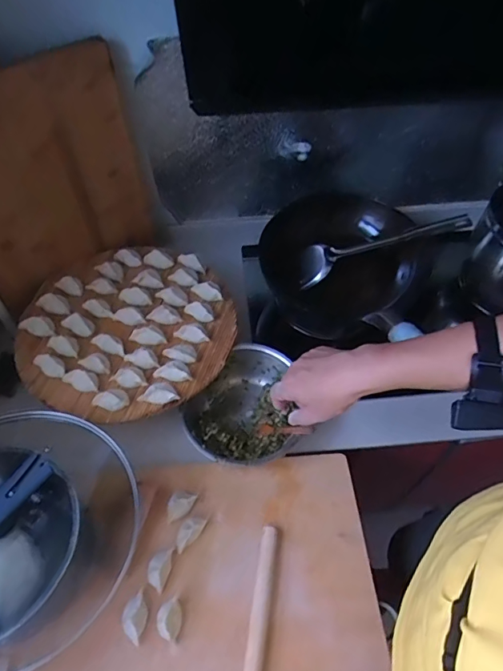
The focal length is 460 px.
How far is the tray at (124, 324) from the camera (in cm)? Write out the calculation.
Opposite edges: (15, 335), (237, 335)
True size parallel to the image plane ≈ 39.8 cm
Size in the image = 237 - 15 = 222 px
Depth = focal length × true size / size in the image = 460 × 39.8 / 222 = 82.5 cm
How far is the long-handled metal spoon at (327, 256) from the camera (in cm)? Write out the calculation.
Opposite edges: (299, 278), (467, 215)
True size parallel to the image plane ≈ 34.7 cm
Size in the image = √((467 - 299)² + (278 - 215)²) = 179 px
Depth = focal length × true size / size in the image = 460 × 34.7 / 179 = 89.2 cm
